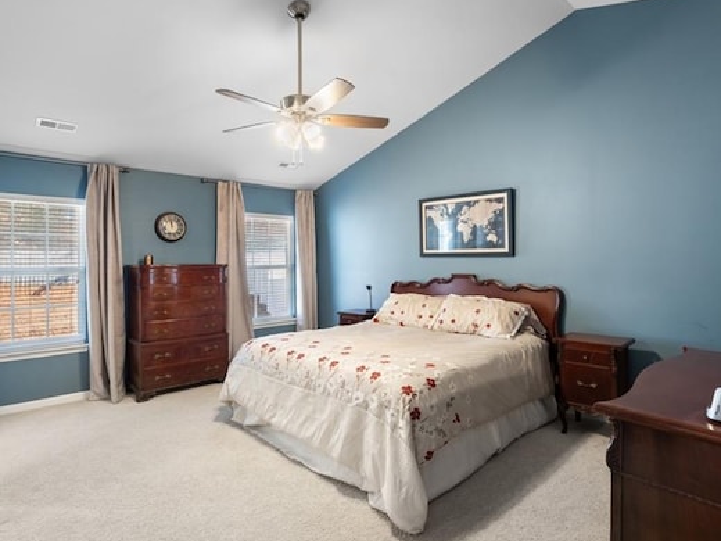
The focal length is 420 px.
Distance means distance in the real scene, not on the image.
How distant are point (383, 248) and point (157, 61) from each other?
3.08 m

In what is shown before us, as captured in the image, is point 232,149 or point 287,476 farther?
point 232,149

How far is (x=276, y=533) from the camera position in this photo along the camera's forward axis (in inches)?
83.8

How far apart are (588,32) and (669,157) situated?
1.24 meters

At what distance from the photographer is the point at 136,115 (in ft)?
12.1

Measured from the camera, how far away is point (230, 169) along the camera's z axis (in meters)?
5.08

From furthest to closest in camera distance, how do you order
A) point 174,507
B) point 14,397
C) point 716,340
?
point 14,397 → point 716,340 → point 174,507

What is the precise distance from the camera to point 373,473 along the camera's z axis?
2.31 metres

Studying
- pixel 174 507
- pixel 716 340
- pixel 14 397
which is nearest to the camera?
pixel 174 507

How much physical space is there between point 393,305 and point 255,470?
2253mm

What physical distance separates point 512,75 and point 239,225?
11.6 ft

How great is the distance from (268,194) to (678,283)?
465 centimetres

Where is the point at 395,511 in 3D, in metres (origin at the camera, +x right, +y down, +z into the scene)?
(0.18, 1.21, 2.12)

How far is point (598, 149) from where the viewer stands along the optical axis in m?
3.49

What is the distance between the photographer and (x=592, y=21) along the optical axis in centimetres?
346

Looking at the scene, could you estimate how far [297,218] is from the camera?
5.98 metres

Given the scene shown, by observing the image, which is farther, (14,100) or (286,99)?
(14,100)

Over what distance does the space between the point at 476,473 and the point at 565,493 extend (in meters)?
0.51

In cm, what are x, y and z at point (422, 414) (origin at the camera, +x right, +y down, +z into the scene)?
(33, 77, 226)

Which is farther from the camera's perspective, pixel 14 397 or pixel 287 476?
pixel 14 397

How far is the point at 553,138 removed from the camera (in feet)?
12.3

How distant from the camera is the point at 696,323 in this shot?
3076 mm

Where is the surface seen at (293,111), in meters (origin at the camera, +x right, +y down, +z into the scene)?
(-0.43, -1.01, 2.65)
